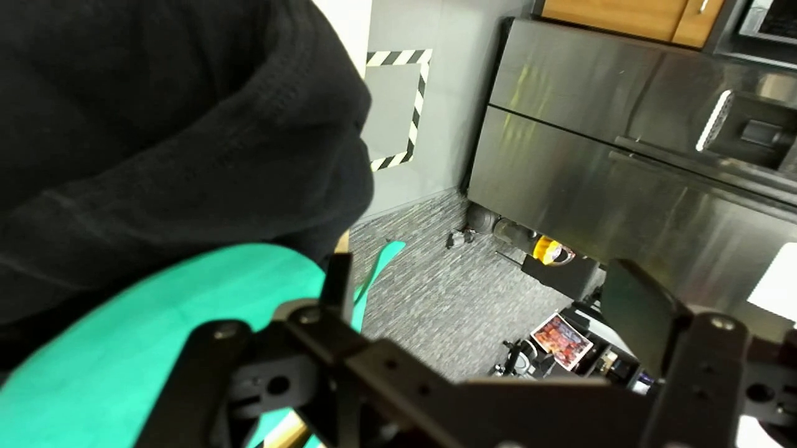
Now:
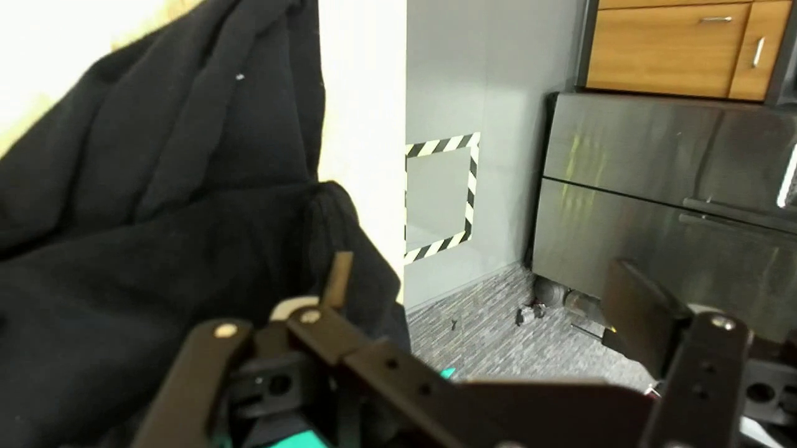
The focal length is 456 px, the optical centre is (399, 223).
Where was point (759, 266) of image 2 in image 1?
[669, 205]
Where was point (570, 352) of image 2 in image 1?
[491, 276]
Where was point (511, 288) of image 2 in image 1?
[445, 212]
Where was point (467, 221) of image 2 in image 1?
[410, 142]
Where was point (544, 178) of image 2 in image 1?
[489, 105]
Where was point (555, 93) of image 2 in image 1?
[511, 18]
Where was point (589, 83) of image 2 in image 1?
[545, 12]
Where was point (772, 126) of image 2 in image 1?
[705, 72]
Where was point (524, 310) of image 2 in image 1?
[455, 234]
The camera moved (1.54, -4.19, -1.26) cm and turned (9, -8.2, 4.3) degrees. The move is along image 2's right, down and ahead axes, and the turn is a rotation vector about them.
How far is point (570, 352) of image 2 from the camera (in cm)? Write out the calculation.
Match in image 1: (491, 276)
Lens distortion: small
With the camera's turn undone = (491, 276) rotated by (-9, 8.2, -4.3) degrees = (572, 344)
Parallax in y = 344 - 352 = -8 px, too small to triangulate
Depth by eye: about 252.0 cm
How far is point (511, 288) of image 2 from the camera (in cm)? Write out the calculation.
Match in image 1: (445, 212)
Lens distortion: small
With the camera's turn undone = (445, 212) rotated by (-9, 8.2, -4.3) degrees = (515, 279)
Parallax in y = 279 - 288 = -9 px, too small to triangulate
Depth by eye: about 198.3 cm
